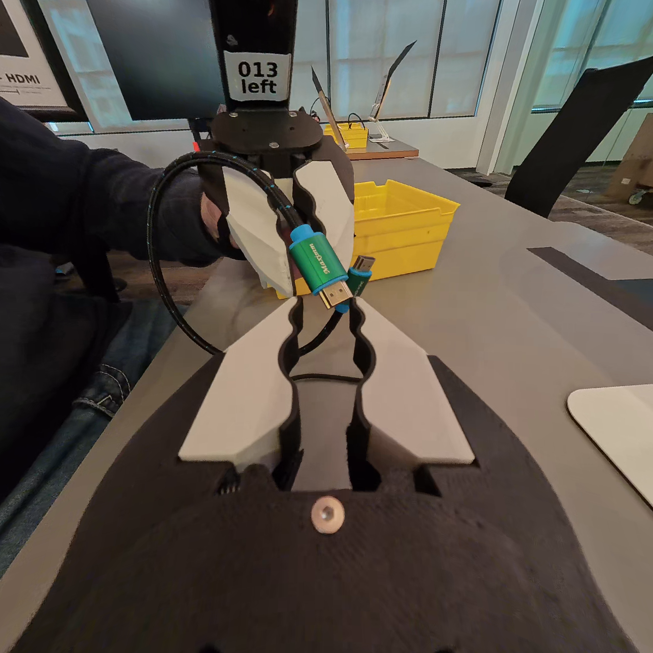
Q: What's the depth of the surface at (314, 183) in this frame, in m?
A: roughly 0.166 metres
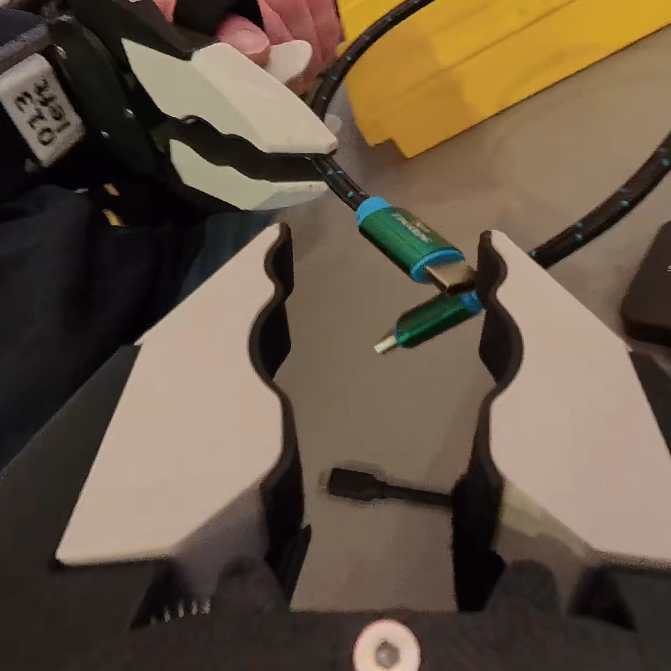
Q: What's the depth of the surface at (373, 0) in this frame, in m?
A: roughly 0.490 metres
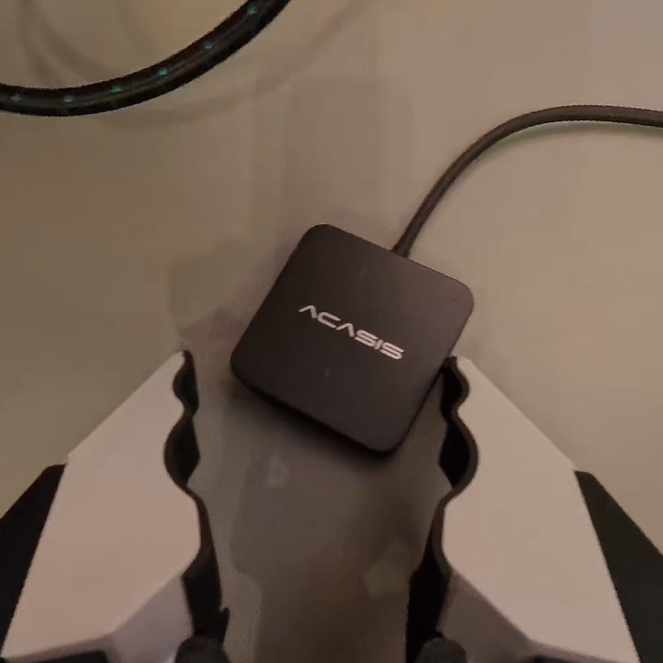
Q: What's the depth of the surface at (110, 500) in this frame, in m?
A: roughly 0.077 metres
